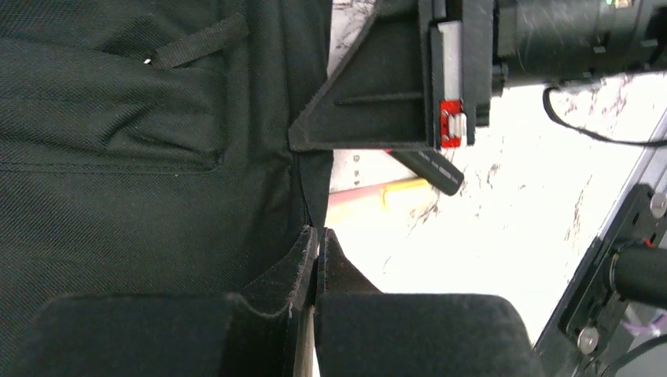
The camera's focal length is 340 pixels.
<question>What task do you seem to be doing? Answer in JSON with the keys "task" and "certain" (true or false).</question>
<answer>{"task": "handling or moving a piece of black fabric on a table", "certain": false}</answer>
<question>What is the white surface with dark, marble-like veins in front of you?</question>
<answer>A tabletop</answer>
<question>Which object, the black fabric at [117, 157] or the point at [638, 290], has more distance to the camera?</question>
<answer>the point at [638, 290]</answer>
<question>Estimate how far the point at [517, 64] lies from the black fabric at [117, 157] in the physical scene. Answer in millimetres.</question>
<answer>174 mm</answer>
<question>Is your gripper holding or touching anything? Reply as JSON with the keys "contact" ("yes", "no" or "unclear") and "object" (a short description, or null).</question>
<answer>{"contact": "unclear", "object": null}</answer>
<question>If I'm looking through this camera, how far away is the point at [517, 64] (millimetres)?</question>
<answer>134 mm</answer>
